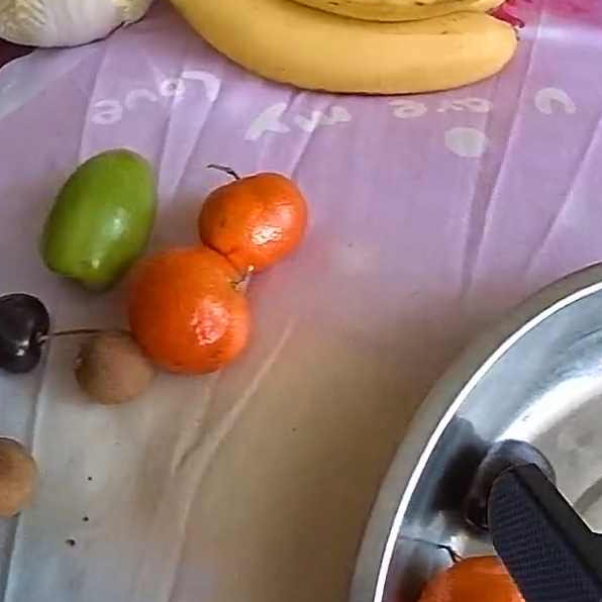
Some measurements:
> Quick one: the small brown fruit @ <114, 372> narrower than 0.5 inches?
No
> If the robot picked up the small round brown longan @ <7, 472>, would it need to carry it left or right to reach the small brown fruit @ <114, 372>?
Right
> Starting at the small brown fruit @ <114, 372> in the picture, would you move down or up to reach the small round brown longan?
Down
